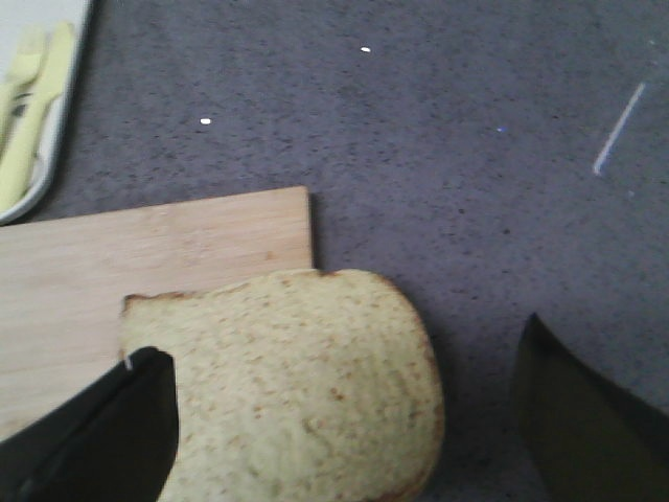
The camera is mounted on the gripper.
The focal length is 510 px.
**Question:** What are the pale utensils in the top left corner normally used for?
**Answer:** Eating food

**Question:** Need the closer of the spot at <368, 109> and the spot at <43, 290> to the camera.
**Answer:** the spot at <43, 290>

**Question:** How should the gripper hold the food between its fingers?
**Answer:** Gently, without squashing it

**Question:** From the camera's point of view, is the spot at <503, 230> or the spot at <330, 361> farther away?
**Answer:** the spot at <503, 230>

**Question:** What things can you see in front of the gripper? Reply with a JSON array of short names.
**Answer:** ["flat bread", "wooden board", "tray", "pale cutlery", "dark speckled surface"]

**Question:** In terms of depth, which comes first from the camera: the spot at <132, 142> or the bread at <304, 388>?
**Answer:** the bread at <304, 388>

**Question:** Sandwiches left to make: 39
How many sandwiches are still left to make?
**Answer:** There are 39 sandwiches left to make.

